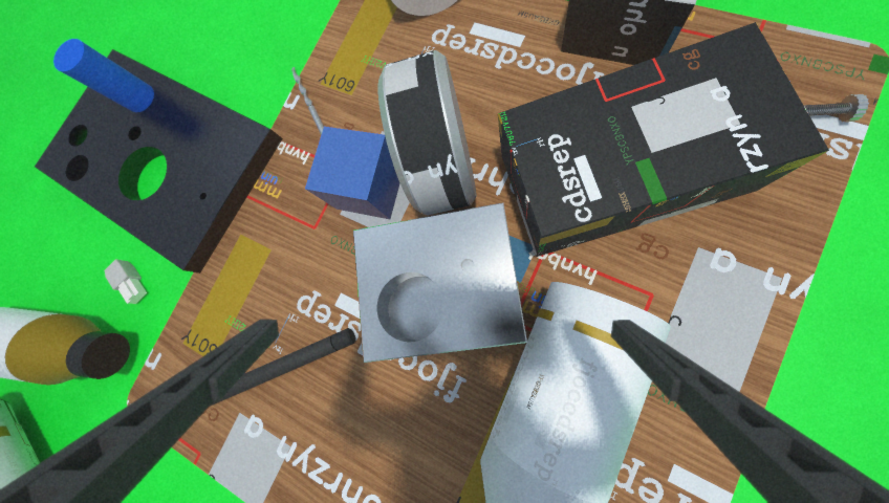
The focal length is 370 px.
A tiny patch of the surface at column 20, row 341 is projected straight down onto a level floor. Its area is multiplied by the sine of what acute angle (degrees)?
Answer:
75 deg
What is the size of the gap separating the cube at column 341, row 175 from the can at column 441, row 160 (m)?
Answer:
0.010 m
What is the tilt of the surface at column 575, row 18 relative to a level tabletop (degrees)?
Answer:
90 deg
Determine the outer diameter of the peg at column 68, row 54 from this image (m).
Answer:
0.025 m
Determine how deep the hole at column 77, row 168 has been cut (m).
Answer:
0.009 m
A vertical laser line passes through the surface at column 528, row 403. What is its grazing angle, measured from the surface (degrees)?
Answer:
48 deg
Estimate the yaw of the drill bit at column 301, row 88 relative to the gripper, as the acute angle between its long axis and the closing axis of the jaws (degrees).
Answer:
62 deg
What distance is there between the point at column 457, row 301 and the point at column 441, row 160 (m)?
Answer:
0.067 m
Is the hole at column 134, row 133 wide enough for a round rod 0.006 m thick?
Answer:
yes
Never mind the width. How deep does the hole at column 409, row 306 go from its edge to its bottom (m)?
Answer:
0.016 m
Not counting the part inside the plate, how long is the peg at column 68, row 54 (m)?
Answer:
0.050 m
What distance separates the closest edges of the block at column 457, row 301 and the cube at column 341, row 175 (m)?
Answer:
0.026 m
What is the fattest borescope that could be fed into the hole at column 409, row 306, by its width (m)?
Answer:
0.031 m
